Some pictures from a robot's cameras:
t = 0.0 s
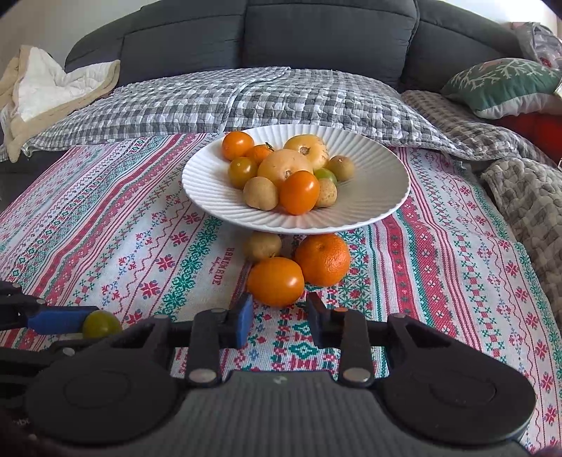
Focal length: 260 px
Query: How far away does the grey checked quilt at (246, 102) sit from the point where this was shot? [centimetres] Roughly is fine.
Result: 39 centimetres.
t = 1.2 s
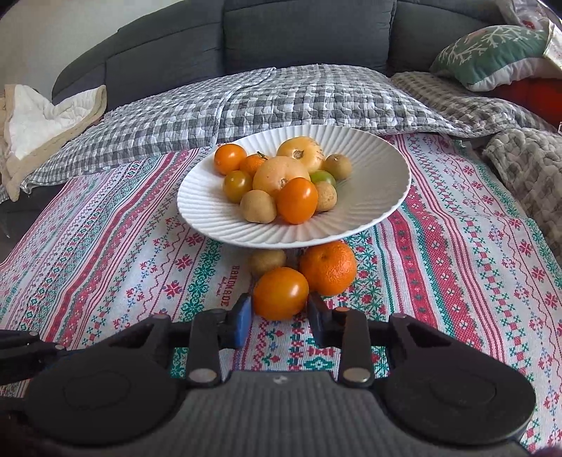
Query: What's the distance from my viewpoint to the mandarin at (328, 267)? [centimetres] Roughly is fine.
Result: 16 centimetres.
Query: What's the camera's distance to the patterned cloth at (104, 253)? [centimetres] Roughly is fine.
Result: 24 centimetres.
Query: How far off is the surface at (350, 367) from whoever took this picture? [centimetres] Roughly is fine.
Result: 6 centimetres.
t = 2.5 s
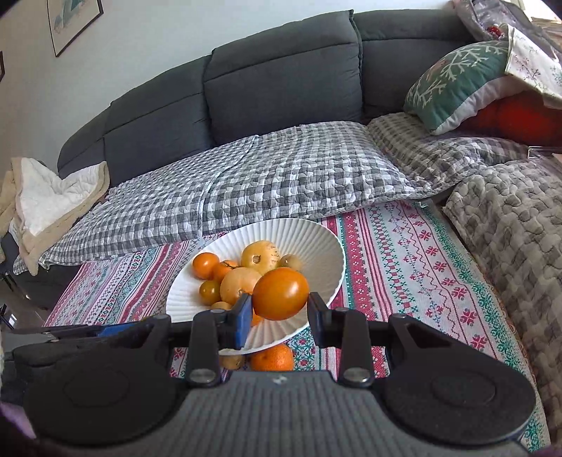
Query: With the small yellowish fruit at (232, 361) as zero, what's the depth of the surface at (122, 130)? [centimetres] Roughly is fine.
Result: 76 centimetres.
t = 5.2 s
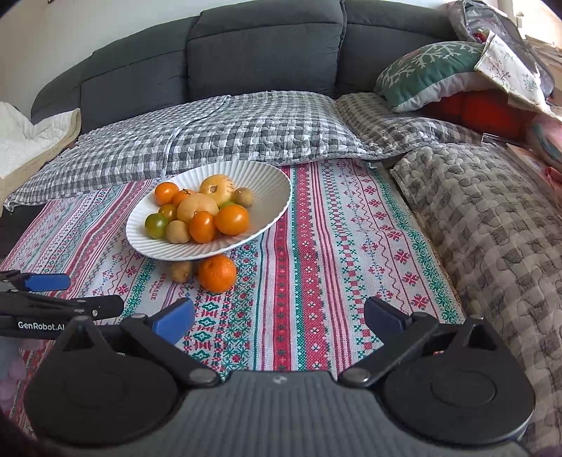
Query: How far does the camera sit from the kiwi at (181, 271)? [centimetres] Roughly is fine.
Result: 26 centimetres.
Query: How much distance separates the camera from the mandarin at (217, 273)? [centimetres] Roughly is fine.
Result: 24 centimetres.
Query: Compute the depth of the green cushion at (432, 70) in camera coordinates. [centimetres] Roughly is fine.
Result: 37 centimetres.
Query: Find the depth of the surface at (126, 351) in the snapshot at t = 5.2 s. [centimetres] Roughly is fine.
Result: 7 centimetres.
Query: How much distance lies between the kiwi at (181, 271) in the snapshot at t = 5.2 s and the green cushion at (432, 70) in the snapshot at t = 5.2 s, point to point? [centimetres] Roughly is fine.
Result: 55 centimetres.
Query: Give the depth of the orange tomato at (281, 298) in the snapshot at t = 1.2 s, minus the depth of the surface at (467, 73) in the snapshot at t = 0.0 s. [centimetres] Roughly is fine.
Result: -25 centimetres.
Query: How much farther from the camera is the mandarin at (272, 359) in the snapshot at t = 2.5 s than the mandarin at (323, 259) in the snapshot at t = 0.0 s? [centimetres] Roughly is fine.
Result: 4 centimetres.
